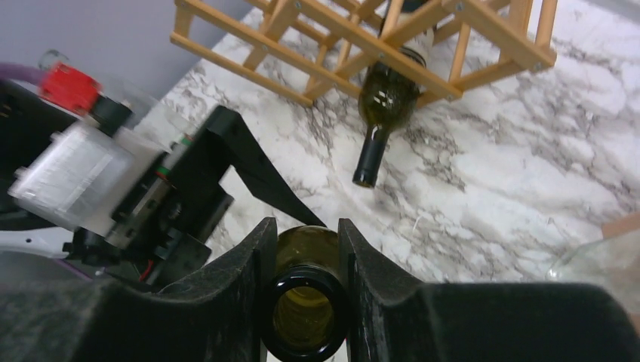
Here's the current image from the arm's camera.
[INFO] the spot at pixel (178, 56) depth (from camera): 679 mm
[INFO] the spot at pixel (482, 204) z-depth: 431 mm
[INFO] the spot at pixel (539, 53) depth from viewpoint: 293 mm
